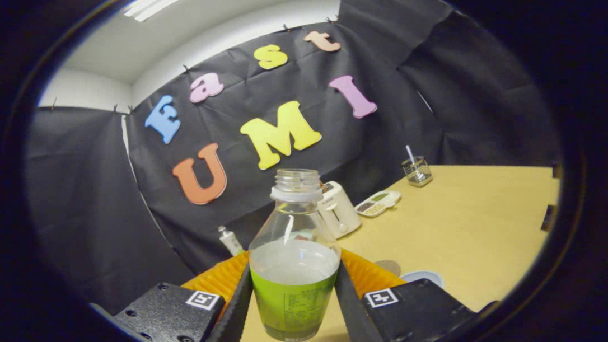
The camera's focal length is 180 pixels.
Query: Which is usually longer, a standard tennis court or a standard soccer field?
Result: A standard soccer field is much longer than a tennis court.
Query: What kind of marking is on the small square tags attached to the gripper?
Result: They have a black-and-white blocky pattern, like a fiducial marker.
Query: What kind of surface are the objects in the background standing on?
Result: A light yellowish tabletop
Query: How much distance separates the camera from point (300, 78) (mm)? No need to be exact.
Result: ~884 mm.
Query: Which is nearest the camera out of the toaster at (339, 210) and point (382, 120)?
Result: The toaster at (339, 210).
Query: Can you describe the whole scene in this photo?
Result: A gripper holds a clear bottle with a green lower part and no cap in front of a light yellowish table. Behind it, colourful letters spelling "Fast UMI" hang on black fabric. A white appliance, a white open item with dark sections and a small dark holder with something sticking out sit on the table.
